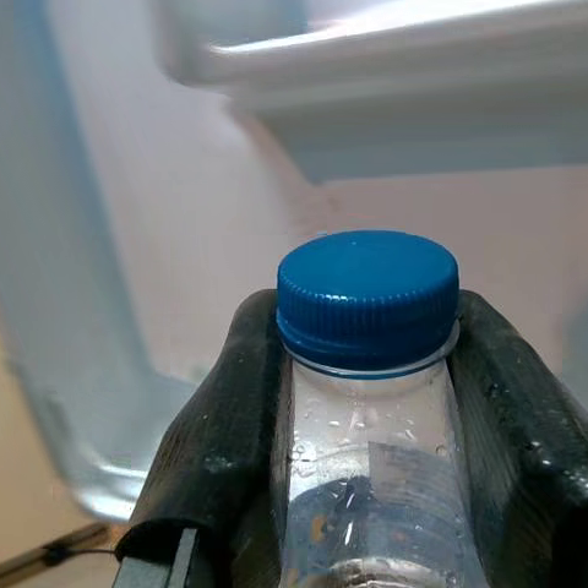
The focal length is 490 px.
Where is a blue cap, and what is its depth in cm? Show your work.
Position in the image: (366, 297)
Endpoints: (278, 300), (457, 300)
Span in the image = 457 - 278 = 179 px
Real span ≈ 2.7 cm
Depth = focal length · real span / span in the image = 490 · 2.7 / 179 = 7.4 cm
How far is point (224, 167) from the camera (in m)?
0.245
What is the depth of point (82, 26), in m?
0.241
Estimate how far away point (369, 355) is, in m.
0.071
